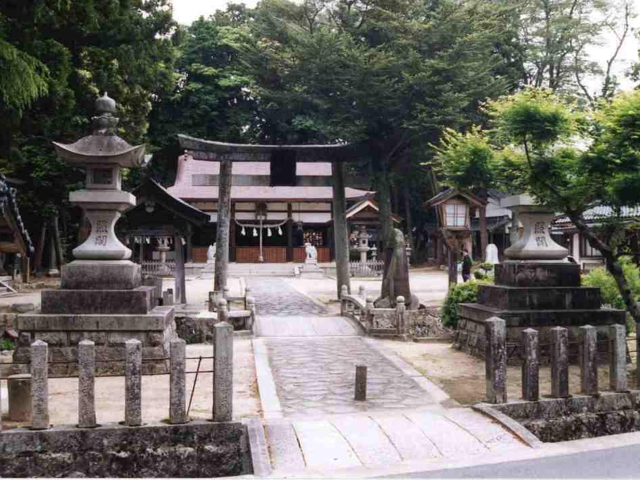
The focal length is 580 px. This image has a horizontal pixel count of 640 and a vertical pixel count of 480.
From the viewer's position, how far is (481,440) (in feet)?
20.5

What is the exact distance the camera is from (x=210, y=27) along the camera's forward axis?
4456cm

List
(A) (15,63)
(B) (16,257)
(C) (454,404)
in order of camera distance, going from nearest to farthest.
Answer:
(C) (454,404), (A) (15,63), (B) (16,257)

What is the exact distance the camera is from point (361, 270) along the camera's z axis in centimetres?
3572

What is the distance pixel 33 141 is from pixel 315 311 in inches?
623

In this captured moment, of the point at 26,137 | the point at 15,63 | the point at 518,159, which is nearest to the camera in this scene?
the point at 518,159

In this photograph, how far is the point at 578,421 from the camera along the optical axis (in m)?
7.56

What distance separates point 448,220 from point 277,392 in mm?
13247

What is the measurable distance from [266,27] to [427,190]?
62.1ft

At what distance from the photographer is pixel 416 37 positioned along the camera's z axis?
2990 centimetres

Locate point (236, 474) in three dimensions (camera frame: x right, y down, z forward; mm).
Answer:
(-944, 2644, 6506)

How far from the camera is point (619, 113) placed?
844 cm

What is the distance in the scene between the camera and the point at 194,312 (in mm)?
14575

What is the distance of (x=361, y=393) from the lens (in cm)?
772

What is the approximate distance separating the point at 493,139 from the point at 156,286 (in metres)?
8.10

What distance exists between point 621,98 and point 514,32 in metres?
32.5

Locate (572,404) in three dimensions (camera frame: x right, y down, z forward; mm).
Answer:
(3268, 2137, 7521)

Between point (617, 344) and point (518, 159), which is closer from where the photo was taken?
point (617, 344)

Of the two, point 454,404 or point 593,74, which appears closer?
point 454,404

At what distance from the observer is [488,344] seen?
737 centimetres

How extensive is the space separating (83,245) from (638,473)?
8.48 meters

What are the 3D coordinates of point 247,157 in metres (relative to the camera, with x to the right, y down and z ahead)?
(-2.22, -2.54, 17.73)

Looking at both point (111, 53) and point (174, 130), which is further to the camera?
point (174, 130)
